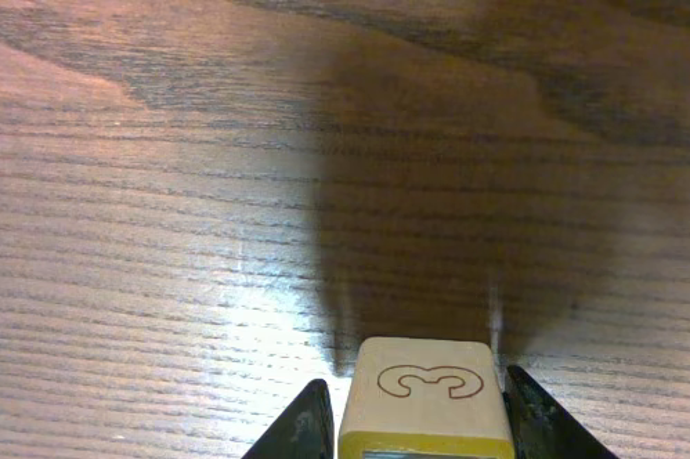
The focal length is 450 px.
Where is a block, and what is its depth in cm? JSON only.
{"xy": [426, 447], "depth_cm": 7.2}
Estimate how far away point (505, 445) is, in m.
0.072
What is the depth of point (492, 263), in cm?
9.6
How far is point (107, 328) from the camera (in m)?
0.105
